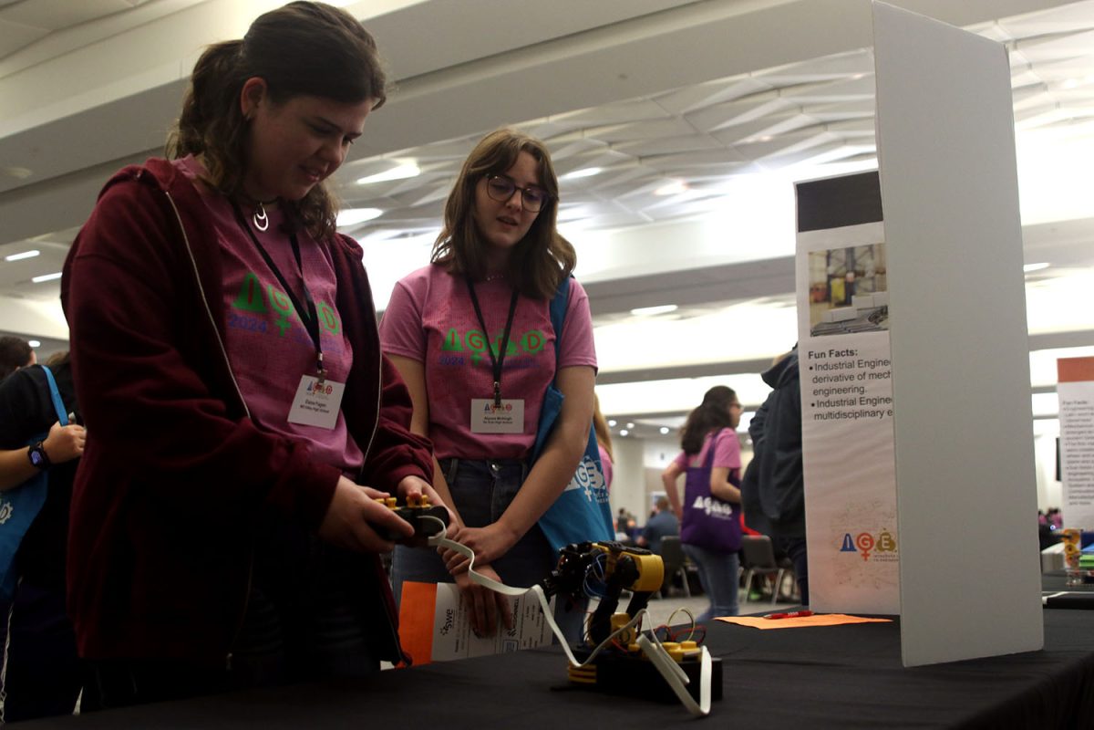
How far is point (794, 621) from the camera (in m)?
1.598
